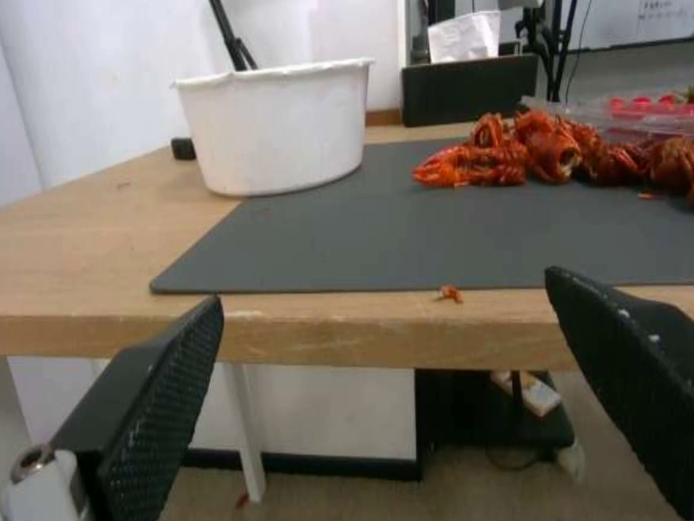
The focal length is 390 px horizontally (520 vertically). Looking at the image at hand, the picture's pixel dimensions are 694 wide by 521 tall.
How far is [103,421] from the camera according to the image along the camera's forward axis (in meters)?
0.074

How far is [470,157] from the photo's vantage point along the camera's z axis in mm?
361

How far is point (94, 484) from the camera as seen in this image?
68 mm

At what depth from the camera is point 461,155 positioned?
36.2cm

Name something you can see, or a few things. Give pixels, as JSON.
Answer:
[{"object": "shells", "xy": [550, 148]}]

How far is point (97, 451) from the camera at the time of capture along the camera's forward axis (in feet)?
0.224
